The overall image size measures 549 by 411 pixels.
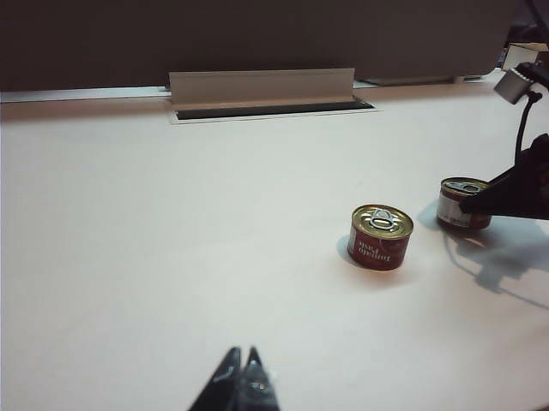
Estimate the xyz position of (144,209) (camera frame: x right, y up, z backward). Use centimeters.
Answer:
(-14.6, -0.3, -41.4)

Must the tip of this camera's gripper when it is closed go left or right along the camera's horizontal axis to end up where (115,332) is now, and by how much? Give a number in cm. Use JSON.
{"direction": "left", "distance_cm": 10.9}

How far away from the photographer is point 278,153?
1.811 feet

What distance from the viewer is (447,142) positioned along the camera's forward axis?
621 millimetres

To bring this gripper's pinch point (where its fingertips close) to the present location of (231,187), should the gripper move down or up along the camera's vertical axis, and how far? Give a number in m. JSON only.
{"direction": "up", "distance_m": 0.060}

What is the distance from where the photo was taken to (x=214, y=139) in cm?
58.7

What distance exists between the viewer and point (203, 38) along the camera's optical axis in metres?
0.70

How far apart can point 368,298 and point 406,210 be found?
0.16 m

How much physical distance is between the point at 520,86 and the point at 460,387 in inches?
9.84

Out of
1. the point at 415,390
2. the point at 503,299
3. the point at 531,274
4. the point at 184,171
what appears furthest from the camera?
the point at 184,171

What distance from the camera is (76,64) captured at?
26.13 inches

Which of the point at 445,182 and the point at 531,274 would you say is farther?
the point at 445,182

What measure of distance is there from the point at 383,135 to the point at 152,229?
0.41 meters

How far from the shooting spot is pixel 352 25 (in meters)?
0.77

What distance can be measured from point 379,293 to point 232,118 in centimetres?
44.4

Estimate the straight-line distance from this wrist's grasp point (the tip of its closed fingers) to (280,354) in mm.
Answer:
184

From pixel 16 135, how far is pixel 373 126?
0.55 metres

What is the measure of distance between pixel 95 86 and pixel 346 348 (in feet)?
2.11

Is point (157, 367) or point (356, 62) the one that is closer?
point (157, 367)

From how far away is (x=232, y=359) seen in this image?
263 mm

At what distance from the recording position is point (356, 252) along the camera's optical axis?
13.80 inches

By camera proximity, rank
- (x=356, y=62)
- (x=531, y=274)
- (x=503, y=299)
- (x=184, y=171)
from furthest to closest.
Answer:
(x=356, y=62)
(x=184, y=171)
(x=531, y=274)
(x=503, y=299)

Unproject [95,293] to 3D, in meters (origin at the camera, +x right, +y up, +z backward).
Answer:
(-0.147, -0.068, -0.308)

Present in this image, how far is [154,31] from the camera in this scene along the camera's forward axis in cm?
66.9

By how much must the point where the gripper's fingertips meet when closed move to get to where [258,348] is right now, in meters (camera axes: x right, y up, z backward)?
(-0.007, -0.061, -0.176)

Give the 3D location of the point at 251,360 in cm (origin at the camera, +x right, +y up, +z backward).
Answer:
(-2.0, -10.4, -26.3)
